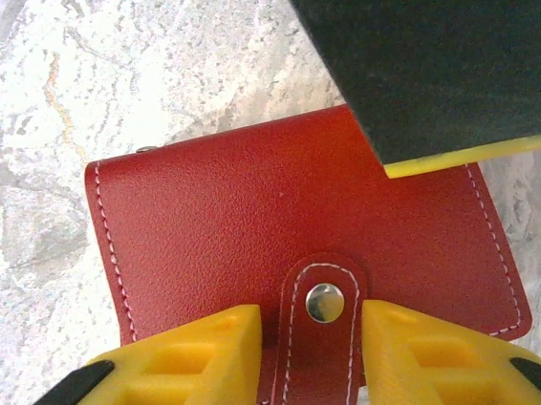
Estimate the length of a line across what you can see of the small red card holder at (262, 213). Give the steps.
Real size ≈ 10.3 cm
Opposite edges: (116, 308), (497, 218)
Apparent size = √((497 - 116)² + (308 - 218)²) = 391 px
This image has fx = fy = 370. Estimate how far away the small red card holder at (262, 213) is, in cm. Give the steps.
Depth = focal length · real size / apparent size = 370 · 10.3 / 391 = 9.7 cm
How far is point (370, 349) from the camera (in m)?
0.078
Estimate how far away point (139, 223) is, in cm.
9.7
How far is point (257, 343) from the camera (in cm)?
8.3
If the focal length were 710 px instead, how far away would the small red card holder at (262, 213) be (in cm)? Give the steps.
Depth = focal length · real size / apparent size = 710 · 10.3 / 391 = 18.7 cm
